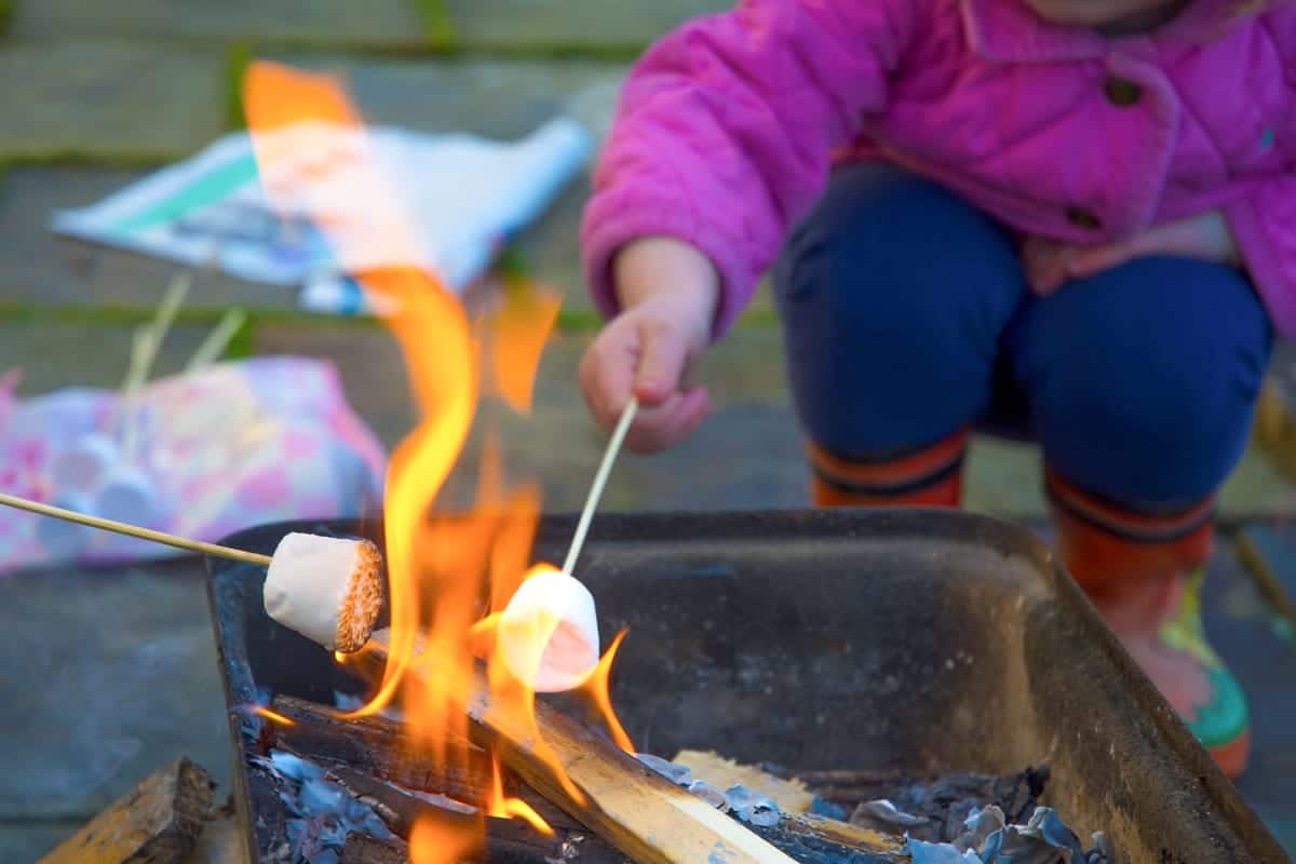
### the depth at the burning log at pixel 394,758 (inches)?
26.4

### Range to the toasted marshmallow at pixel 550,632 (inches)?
25.7

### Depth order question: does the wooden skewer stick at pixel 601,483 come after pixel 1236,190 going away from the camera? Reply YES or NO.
NO

